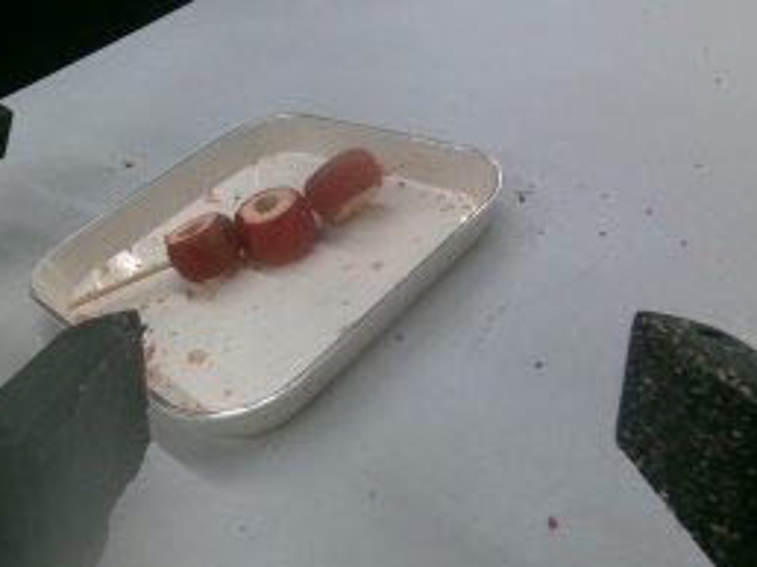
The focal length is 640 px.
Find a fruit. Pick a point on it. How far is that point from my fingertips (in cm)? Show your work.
Where the fingertips would meet: at (375, 341), depth ~ 11.2 cm
Fruit: at (277, 221), depth ~ 23.5 cm
Ahead = object depth - fingertip depth = 23.5 - 11.2 = 12.3 cm
Right of the fingertips ~ -2.7 cm
Down from the fingertips ~ -3.7 cm
Total distance = sqrt(ahead**2 + right**2 + down**2) = sqrt(12.3**2 + (-2.7)**2 + (-3.7)**2) = 13.1 cm
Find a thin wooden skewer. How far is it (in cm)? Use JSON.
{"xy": [145, 271], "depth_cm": 26.3}
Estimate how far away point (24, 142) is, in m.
0.433
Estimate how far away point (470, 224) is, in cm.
21.3
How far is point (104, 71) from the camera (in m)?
0.513
